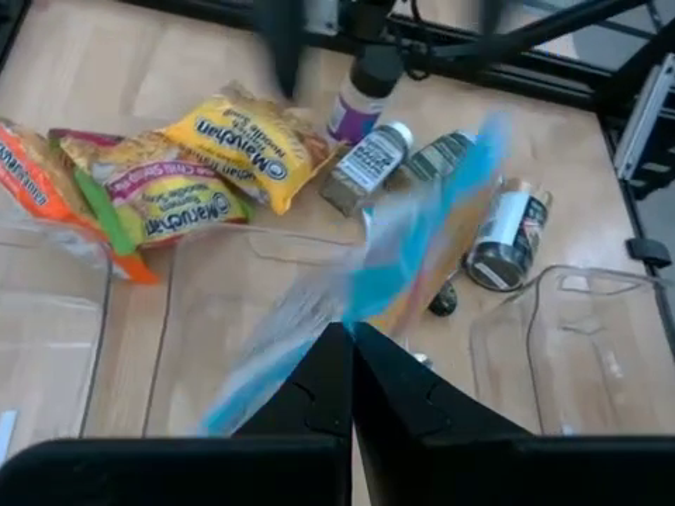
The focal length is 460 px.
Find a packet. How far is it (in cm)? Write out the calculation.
Pixel: (256, 142)
Edge pixels: (203, 103), (309, 179)
Size in pixels = √((309 − 203)² + (179 − 103)²) = 130 px
Real size ≈ 11.7 cm
Distance from the camera = focal length × real size ÷ size in pixels = 460 × 11.7 ÷ 130 = 41.4 cm
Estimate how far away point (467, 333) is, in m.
0.435
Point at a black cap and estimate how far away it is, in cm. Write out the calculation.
Pixel: (377, 69)
Edge pixels: (362, 91), (392, 45)
Size in pixels = √((392 − 362)² + (91 − 45)²) = 55 px
Real size ≈ 5.2 cm
Distance from the camera = focal length × real size ÷ size in pixels = 460 × 5.2 ÷ 55 = 43.5 cm
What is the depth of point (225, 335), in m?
0.380
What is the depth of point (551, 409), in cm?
42.4
